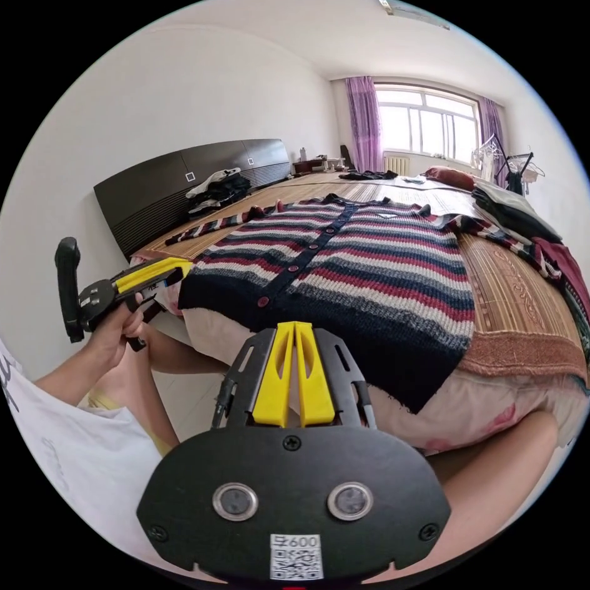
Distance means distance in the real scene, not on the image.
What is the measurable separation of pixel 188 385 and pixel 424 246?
3.822 ft

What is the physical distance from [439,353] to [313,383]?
16.7 cm

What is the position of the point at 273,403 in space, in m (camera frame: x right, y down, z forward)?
(-0.009, 0.043, 0.062)

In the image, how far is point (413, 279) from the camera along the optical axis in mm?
238

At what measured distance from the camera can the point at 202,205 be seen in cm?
100.5

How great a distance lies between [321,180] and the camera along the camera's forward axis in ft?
4.117

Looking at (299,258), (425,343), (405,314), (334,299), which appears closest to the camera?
(425,343)

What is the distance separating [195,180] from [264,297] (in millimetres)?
1491

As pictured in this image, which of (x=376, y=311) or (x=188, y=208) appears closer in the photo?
(x=376, y=311)

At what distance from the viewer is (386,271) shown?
270 mm

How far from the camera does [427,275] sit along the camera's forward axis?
0.239 metres

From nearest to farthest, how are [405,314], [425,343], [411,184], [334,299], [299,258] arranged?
[425,343], [405,314], [334,299], [299,258], [411,184]

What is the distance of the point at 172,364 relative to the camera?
49.9 cm

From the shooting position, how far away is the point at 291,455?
38mm

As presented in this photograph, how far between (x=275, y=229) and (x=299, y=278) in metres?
0.259

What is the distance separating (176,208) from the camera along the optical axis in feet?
3.527

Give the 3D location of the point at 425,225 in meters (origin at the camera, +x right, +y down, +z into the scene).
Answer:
(0.358, -0.195, 0.385)

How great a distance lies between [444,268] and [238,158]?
77.08 inches

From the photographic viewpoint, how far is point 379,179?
115.8cm

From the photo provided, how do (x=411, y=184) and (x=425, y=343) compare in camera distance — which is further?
(x=411, y=184)

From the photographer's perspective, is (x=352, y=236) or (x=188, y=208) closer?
(x=352, y=236)

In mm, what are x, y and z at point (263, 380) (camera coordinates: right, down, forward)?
(-14, 38, 72)

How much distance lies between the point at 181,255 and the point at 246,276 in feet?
1.148
